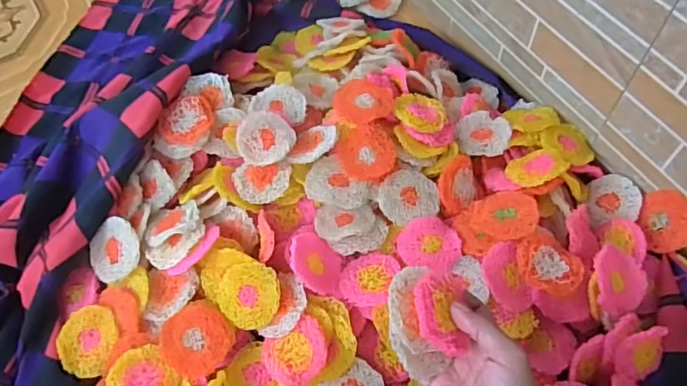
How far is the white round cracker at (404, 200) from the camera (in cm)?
60.1
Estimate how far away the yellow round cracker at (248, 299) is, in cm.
55.3
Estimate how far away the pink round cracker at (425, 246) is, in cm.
58.1
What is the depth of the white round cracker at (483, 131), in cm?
64.6
